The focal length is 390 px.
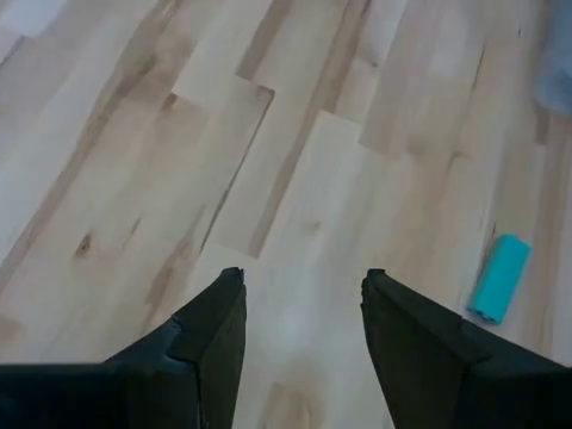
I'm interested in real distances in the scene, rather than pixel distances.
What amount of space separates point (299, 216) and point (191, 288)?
0.347 ft

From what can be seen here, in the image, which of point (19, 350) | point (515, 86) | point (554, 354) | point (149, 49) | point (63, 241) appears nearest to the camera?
point (19, 350)

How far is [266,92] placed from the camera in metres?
0.36

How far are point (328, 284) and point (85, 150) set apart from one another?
22.9 centimetres

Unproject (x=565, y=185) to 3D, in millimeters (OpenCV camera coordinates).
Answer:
(268, -28, 378)

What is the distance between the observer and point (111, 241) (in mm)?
294

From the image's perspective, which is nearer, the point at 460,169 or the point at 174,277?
the point at 174,277

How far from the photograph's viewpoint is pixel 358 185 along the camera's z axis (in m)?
0.34

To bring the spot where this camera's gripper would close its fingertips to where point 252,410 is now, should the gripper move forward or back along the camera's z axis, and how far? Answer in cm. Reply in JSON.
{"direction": "forward", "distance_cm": 16.2}

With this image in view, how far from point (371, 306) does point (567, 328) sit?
32.4 centimetres

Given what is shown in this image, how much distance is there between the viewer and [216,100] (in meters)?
0.35

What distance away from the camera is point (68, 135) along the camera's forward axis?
1.040 ft

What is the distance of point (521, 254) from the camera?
1.082ft

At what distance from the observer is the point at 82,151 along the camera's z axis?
1.031 ft

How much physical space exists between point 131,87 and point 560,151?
417mm

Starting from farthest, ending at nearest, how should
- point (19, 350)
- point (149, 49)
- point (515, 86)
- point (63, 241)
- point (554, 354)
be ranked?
point (515, 86) → point (149, 49) → point (554, 354) → point (63, 241) → point (19, 350)

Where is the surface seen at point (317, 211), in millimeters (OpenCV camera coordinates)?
(26, -2, 329)

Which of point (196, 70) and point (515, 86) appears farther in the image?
point (515, 86)

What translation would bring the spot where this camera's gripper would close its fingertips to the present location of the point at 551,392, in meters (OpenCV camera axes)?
(0.024, 0.000, -0.066)

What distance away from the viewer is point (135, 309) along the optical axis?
28.1 centimetres

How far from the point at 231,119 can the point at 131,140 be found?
8.8cm

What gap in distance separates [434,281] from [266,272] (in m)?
0.14

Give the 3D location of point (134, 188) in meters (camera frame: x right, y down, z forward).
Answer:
(-0.125, -0.021, 0.311)

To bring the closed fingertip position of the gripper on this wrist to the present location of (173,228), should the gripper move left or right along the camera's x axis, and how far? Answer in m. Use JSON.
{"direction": "left", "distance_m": 0.096}

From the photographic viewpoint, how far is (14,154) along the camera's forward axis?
304 millimetres

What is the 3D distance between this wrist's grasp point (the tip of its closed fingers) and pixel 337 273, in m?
0.21

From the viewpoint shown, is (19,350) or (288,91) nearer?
(19,350)
